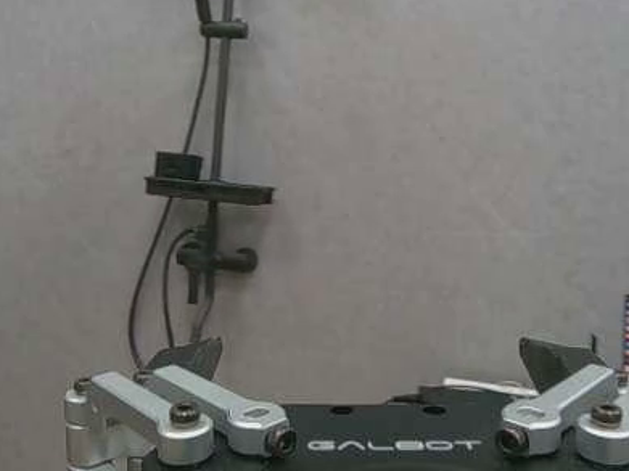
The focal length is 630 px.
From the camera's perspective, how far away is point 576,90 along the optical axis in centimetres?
127.3

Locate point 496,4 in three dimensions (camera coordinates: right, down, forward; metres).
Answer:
(0.385, -0.491, 1.292)

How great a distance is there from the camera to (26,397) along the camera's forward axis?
65.80 inches

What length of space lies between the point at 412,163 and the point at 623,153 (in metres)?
0.436

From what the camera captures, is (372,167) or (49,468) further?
(49,468)

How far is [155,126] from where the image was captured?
150.6 centimetres

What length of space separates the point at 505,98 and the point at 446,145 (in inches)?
6.24

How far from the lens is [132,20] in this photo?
4.894 feet

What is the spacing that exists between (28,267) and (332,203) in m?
0.807

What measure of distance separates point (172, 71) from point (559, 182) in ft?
2.984

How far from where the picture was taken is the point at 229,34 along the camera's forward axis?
137.2 cm

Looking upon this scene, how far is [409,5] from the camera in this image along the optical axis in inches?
52.56

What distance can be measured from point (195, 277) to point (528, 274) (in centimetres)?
71.7

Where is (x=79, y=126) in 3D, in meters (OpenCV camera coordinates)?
(-0.573, -0.270, 1.553)

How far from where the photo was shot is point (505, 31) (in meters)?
1.293

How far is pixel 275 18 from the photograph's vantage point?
140.9cm

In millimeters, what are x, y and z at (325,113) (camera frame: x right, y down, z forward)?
(27, -276, 1405)

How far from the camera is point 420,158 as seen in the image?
136.5 centimetres

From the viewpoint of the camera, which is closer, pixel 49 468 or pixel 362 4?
pixel 362 4

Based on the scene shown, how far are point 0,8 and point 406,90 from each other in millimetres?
1038
